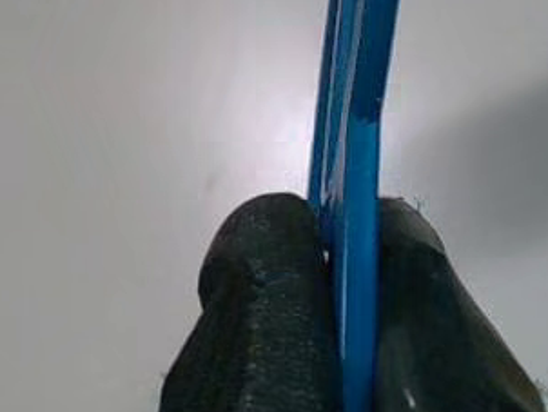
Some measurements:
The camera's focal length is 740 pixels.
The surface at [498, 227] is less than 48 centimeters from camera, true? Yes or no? yes
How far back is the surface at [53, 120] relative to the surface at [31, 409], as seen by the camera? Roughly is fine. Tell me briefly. Approximately 13 centimeters.
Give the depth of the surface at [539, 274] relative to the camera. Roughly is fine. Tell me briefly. 26 centimeters, roughly.
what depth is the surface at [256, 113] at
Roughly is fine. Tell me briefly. Roughly 37 centimeters from the viewpoint.
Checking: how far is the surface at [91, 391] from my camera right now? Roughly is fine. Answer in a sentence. The camera is 31 centimeters from the surface at [91, 391].
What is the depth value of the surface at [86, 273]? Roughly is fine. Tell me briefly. Depth: 35 centimeters.
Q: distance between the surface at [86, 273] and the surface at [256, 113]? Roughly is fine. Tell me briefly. Around 12 centimeters, point to point.
